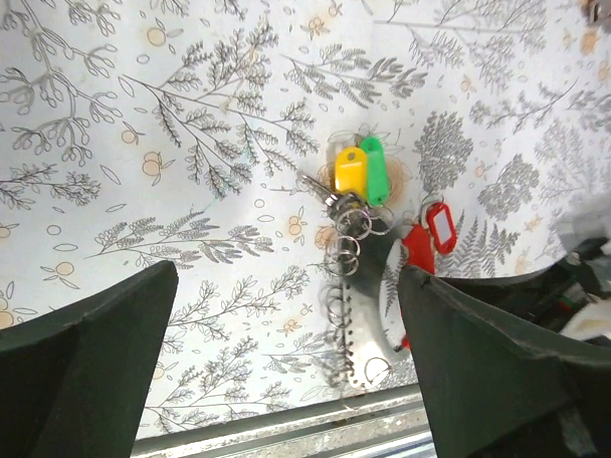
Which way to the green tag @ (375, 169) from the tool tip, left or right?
Aligning the TCP with the green tag @ (375, 169) requires a shift to the right.
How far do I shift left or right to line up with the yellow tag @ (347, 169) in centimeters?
The arm's lateral step to align the jaws with the yellow tag @ (347, 169) is 4.1 cm to the right.
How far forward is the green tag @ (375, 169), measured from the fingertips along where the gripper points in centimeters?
Measured along the approach axis, the fingertips are short of the green tag @ (375, 169) by 11.6 cm.
